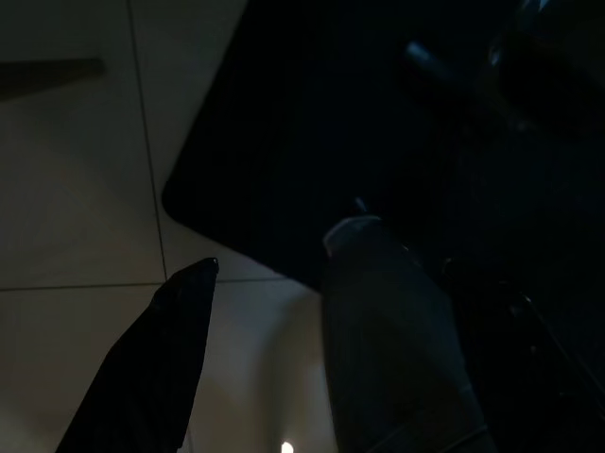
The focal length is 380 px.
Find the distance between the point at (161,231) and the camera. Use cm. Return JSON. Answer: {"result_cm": 61.6}
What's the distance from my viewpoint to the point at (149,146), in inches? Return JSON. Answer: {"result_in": 23.0}
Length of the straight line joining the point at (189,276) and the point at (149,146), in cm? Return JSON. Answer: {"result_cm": 55.2}
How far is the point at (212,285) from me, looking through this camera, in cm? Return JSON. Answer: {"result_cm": 10.8}
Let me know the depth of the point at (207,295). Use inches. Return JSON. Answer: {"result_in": 4.1}
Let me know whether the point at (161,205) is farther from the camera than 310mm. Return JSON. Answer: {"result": true}
